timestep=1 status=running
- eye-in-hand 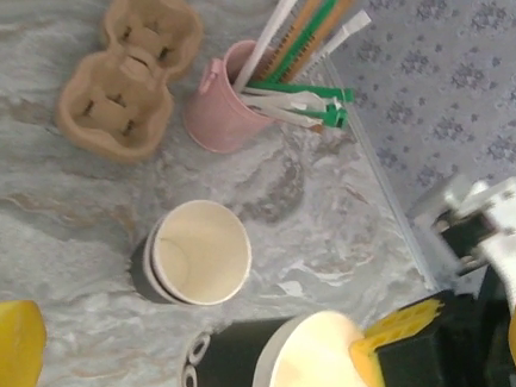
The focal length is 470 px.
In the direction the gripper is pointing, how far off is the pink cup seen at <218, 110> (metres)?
0.414

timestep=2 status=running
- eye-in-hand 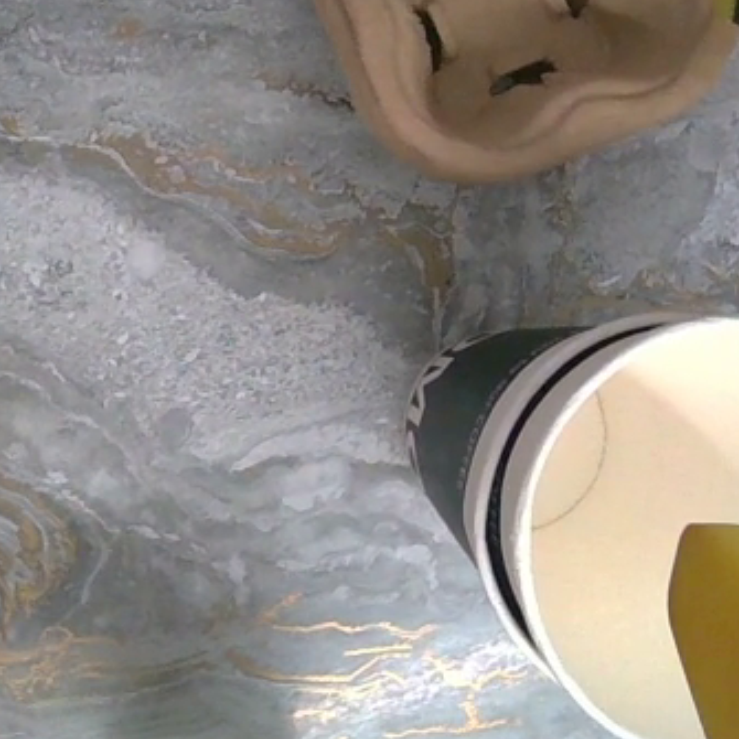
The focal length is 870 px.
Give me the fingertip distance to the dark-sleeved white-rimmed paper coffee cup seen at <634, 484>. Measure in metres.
0.199

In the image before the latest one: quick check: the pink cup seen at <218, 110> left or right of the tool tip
left

